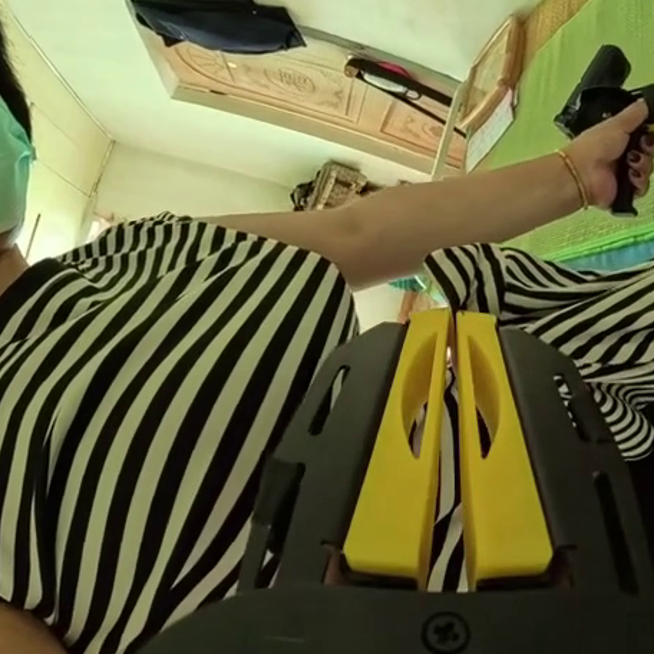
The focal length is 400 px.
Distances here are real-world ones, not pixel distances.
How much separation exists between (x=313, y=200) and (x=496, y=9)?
218.8 centimetres

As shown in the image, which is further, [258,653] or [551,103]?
[551,103]

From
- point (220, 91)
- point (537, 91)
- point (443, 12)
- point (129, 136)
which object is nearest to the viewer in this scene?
point (537, 91)

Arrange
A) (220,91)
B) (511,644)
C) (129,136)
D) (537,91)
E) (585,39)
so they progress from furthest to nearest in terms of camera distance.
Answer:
1. (129,136)
2. (220,91)
3. (537,91)
4. (585,39)
5. (511,644)

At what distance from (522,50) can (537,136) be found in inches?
19.47

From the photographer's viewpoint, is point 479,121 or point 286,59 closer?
point 479,121

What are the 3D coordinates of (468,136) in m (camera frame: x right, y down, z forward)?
(0.567, -0.826, 1.527)

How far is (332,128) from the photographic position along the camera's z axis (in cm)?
281.4

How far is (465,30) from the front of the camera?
1.384 metres

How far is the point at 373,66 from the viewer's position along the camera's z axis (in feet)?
5.936

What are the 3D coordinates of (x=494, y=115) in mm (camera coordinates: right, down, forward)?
(591, -817, 1301)

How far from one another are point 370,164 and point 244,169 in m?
1.492

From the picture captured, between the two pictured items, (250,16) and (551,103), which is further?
(250,16)

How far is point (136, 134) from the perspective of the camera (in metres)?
3.585

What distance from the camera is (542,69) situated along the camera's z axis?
986 mm

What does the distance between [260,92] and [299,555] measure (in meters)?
3.008

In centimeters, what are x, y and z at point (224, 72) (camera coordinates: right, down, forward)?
(-77.3, -163.1, 236.8)

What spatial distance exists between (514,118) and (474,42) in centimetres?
61.9

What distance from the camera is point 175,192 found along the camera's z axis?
3953 mm

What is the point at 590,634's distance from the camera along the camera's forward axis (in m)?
0.036

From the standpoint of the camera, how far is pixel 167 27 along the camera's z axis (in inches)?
66.75

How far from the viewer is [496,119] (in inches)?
49.84
